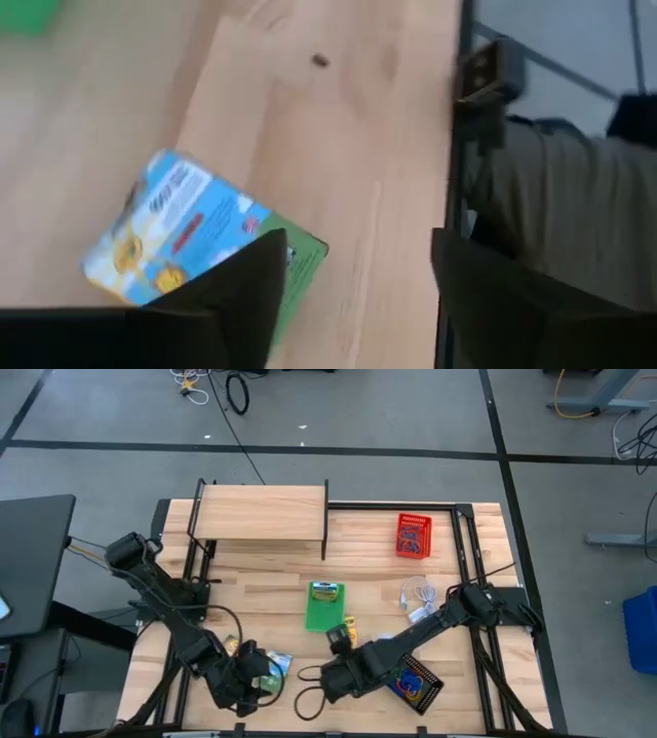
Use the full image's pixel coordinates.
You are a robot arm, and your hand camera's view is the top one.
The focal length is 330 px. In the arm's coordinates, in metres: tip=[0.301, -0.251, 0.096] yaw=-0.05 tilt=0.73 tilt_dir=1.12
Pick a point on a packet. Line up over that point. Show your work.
Packet: pixel (190, 230)
Going straight down, the gripper lands at: (300, 266)
Offset right in the image: about -0.059 m
Offset up in the image: about 0.015 m
Image right, in the arm's axes = (cos(yaw), sin(yaw)) = (cos(-0.05), sin(-0.05)) = (0.999, -0.050)
Image up, in the arm's axes = (-sin(yaw), cos(yaw)) = (0.050, 0.999)
Move = offset right * image right + offset up * image up = -0.059 * (0.999, -0.050) + 0.015 * (0.050, 0.999) = (-0.058, 0.018) m
Goal = tip + move = (0.301, -0.251) + (-0.058, 0.018) = (0.243, -0.233) m
Length of the move = sqrt((-0.058)^2 + 0.018^2) = 0.061 m
Lined up before moving (within 0.02 m)? 0.061 >= 0.02, so no
